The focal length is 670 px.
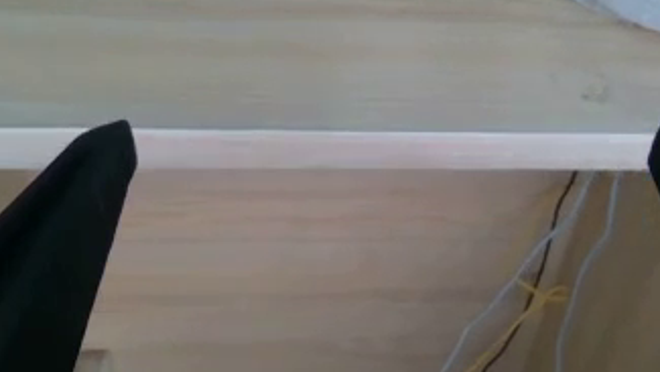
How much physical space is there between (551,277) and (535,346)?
14.7cm

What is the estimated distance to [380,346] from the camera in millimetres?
1073

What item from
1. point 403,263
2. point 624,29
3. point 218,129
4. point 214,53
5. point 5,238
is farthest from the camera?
point 403,263

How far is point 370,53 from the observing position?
32.0cm

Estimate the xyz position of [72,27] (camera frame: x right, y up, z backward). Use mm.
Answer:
(-127, 78, -327)

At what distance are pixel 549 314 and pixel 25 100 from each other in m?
0.890

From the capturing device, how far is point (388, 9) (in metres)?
0.359

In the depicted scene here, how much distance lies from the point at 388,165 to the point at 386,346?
83.6 cm

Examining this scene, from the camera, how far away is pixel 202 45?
320 mm

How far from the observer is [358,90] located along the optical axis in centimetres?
29.6

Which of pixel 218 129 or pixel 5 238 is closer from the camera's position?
pixel 5 238

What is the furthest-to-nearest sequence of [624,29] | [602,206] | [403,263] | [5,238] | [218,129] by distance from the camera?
1. [403,263]
2. [602,206]
3. [624,29]
4. [218,129]
5. [5,238]

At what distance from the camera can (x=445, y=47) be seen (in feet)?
1.078

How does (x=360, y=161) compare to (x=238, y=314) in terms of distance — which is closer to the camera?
(x=360, y=161)

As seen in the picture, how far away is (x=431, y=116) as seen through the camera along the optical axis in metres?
0.283

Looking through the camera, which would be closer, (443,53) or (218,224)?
(443,53)

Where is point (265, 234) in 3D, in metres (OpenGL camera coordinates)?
(-0.088, -0.068, -0.914)

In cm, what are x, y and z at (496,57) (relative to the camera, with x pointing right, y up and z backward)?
(8.2, 6.2, -32.3)

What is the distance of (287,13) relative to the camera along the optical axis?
349 mm

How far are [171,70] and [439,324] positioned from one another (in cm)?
82.7

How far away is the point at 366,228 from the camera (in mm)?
918

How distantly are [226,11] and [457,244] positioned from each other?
2.187 feet

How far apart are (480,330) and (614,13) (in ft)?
2.531
